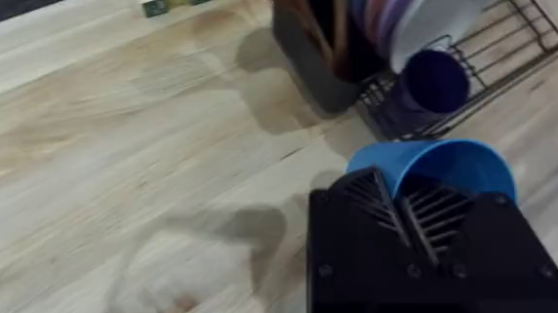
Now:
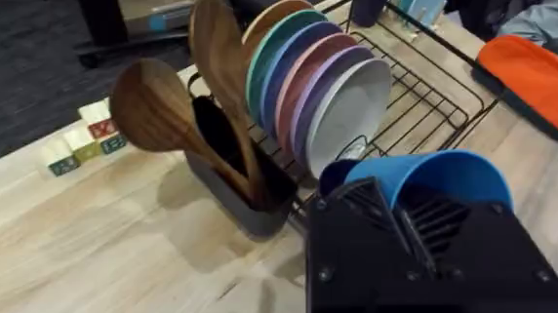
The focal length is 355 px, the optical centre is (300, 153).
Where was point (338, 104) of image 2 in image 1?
out of view
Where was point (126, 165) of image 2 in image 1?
[210, 20]
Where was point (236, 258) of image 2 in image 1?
[301, 129]
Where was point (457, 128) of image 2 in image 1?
[546, 50]
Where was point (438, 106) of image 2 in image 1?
[533, 22]
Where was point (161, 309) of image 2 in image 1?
[231, 155]
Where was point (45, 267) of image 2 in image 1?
[135, 98]
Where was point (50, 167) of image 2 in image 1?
[143, 5]
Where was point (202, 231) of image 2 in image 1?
[274, 97]
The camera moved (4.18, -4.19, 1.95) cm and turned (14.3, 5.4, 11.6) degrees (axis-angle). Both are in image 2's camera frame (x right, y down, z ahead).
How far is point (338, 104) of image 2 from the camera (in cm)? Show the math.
In image 1: out of view, so can't triangulate
Depth by eye ~ 45.8 cm
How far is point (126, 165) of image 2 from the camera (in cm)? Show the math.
In image 1: (210, 20)
Lens distortion: small
Corrected for the turn = (210, 20) rotated by (-14.3, -5.4, -11.6) degrees = (163, 134)
Shift in x = 163 - 126 = 37 px
Pixels from centre = 163 - 300 = -137 px
Depth = (focal length * move right - pixels from centre * move ahead) / shift = (355 * 4.18 - (-137) * 1.95) / 37 = (1483.9 - (-267.15)) / 37 = 1751.05 / 37 = 47.3 cm
